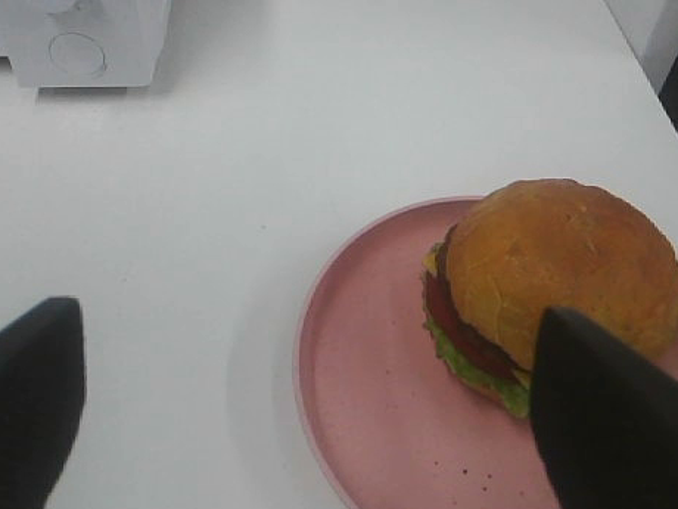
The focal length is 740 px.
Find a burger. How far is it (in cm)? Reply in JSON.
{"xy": [550, 285], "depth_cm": 30.6}
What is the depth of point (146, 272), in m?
0.425
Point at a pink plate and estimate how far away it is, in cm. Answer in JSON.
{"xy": [375, 366], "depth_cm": 37.5}
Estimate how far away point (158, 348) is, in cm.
39.1
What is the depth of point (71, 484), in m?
0.342
